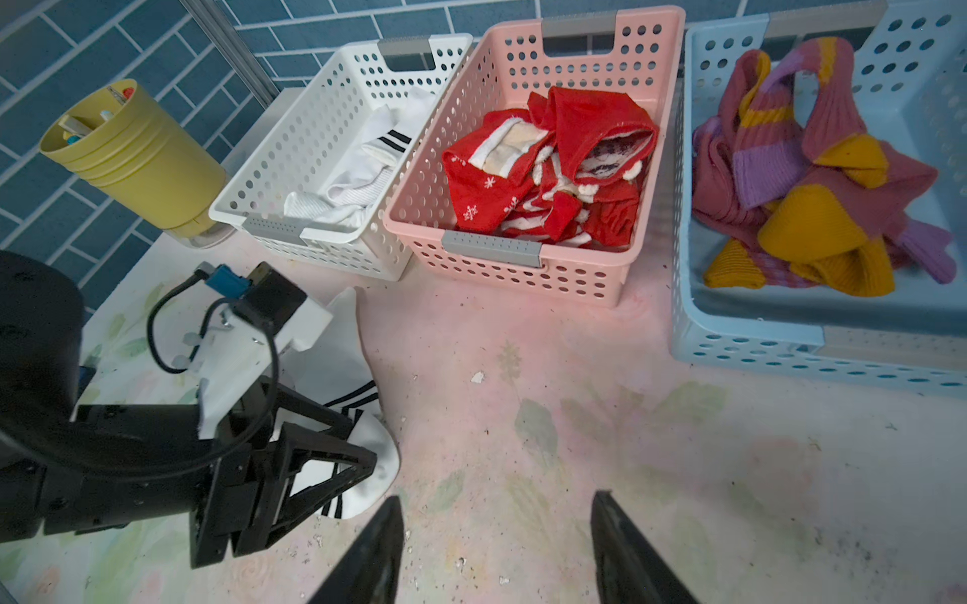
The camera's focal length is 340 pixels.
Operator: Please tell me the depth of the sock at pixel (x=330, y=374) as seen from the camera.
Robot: about 33.4 centimeters
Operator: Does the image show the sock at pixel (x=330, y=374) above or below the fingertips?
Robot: above
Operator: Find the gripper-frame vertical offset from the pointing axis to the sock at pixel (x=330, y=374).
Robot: 11.2 centimeters down
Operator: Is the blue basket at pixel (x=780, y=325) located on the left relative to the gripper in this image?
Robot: nope
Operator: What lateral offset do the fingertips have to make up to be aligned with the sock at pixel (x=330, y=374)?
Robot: 15.6 centimeters to the left
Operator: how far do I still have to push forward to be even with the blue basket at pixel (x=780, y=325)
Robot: about 10.1 centimeters
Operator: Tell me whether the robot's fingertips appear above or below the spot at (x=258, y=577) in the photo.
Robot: above
